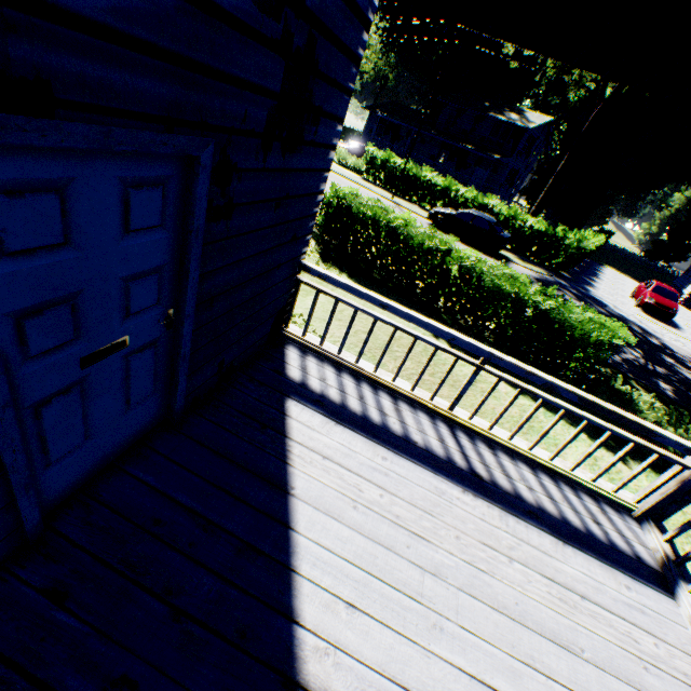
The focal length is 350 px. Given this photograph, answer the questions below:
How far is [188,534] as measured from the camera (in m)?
2.36

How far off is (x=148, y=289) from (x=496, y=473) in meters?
3.82

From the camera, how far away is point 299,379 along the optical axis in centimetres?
404

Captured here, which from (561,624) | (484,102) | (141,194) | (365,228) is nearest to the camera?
(141,194)

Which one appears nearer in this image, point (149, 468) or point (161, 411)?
point (149, 468)

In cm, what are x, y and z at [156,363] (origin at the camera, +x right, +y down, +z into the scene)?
(-140, 13, 255)

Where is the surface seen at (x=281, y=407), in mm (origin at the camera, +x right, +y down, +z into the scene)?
(-668, 645, 3592)

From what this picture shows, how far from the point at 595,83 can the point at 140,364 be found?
64.1 m

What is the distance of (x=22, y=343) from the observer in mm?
1550

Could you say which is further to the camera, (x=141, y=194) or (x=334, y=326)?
(x=334, y=326)

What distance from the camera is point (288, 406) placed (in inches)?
143

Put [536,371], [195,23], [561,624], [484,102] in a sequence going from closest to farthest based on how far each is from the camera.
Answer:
[195,23]
[561,624]
[536,371]
[484,102]

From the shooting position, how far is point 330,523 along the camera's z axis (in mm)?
2764

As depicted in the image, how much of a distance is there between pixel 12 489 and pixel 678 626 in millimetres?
5123

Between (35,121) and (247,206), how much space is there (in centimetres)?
147

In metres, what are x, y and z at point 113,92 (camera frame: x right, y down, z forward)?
(-0.90, -0.98, 1.34)

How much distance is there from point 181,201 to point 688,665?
514 centimetres

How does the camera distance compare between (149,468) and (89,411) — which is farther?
(149,468)

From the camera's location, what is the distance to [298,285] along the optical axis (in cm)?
424

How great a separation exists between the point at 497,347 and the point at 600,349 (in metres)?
2.13

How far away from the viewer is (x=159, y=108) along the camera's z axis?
1541mm

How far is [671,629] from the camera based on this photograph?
3.01m

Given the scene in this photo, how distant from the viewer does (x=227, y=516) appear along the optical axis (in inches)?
100
